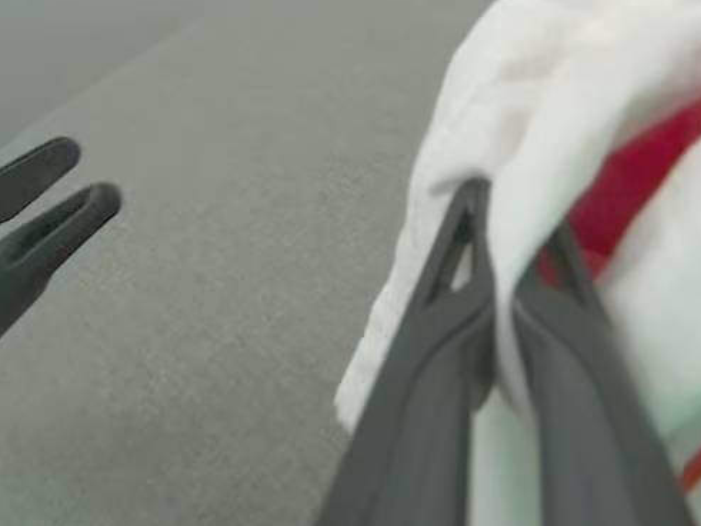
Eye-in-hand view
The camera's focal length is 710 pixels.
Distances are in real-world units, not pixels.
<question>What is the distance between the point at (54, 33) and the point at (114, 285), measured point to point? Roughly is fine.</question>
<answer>26 inches</answer>
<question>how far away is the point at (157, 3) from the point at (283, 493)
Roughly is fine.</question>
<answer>34 inches</answer>
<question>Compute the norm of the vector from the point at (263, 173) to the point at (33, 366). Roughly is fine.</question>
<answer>6 inches</answer>
